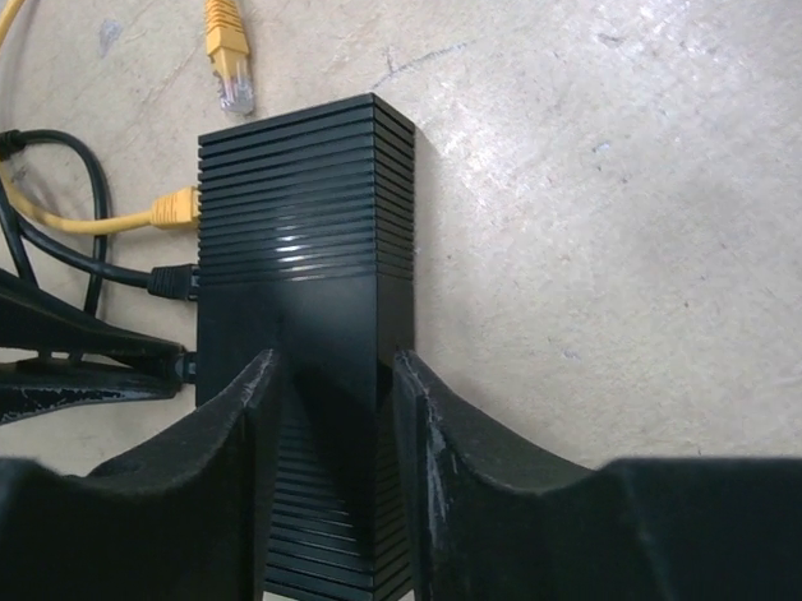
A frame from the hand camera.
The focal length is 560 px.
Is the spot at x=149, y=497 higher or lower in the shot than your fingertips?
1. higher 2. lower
2.
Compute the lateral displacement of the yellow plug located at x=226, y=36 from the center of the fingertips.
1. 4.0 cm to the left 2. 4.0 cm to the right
1.
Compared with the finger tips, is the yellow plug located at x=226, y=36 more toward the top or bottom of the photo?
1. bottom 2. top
2.
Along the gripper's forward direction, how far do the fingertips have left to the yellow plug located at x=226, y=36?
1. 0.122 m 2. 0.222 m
1.
